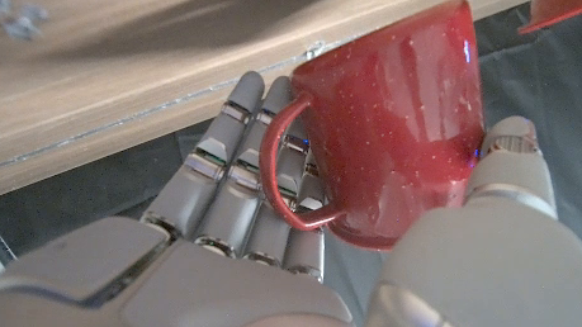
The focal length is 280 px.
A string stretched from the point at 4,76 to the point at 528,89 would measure 0.86 metres.
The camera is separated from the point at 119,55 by 0.14 metres.
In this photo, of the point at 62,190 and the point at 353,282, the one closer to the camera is the point at 62,190.
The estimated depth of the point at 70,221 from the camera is 0.55 metres.
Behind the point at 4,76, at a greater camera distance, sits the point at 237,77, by 0.17 metres.
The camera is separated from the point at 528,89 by 0.66 metres.
